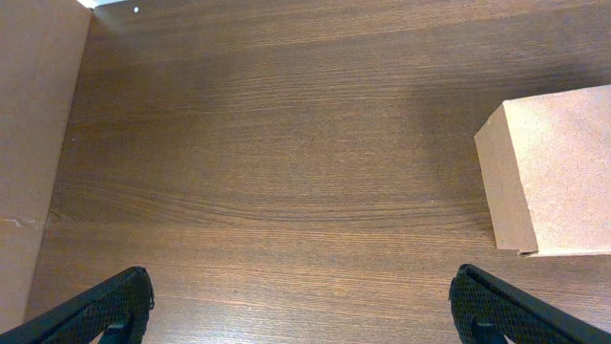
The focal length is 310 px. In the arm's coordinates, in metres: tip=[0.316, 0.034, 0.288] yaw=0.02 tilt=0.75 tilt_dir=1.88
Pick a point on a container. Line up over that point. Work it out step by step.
Container: pixel (559, 172)
Going straight down, the gripper lands at: (367, 262)
Offset right in the image ~ 0.167 m
Offset up in the image ~ 0.076 m
Image right, in the arm's axes = (cos(yaw), sin(yaw)) = (cos(0.02), sin(0.02)) = (1.000, 0.020)
Image up, in the arm's axes = (-sin(yaw), cos(yaw)) = (-0.020, 1.000)
Move = offset right * image right + offset up * image up = 0.167 * (1.000, 0.020) + 0.076 * (-0.020, 1.000) = (0.165, 0.079) m
Target = tip + move = (0.316, 0.034) + (0.165, 0.079) = (0.481, 0.113) m
Length of the move = sqrt(0.165**2 + 0.079**2) = 0.183 m
Lined up to begin with (within 0.02 m)? 0.183 >= 0.02, so no
